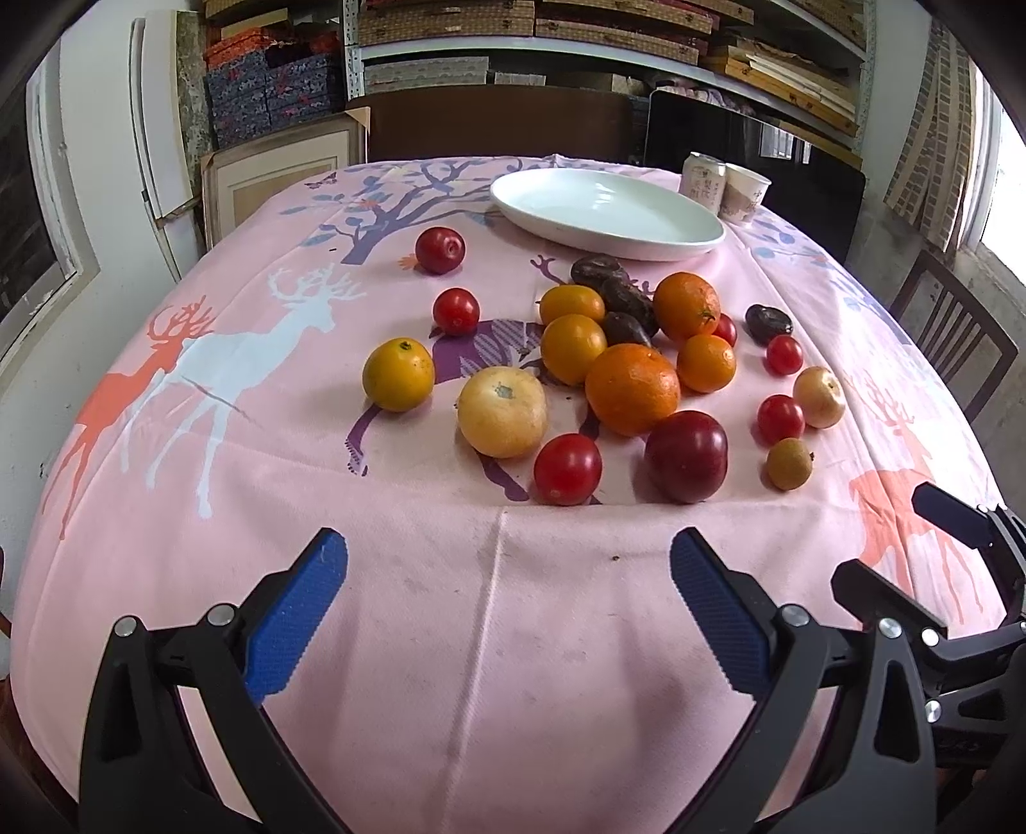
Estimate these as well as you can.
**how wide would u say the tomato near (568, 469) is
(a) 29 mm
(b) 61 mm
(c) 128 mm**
a

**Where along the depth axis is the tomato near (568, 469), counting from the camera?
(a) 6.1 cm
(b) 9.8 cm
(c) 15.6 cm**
c

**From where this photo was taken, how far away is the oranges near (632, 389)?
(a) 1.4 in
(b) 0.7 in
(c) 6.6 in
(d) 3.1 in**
c

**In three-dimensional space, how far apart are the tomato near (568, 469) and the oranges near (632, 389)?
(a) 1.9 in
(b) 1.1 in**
a

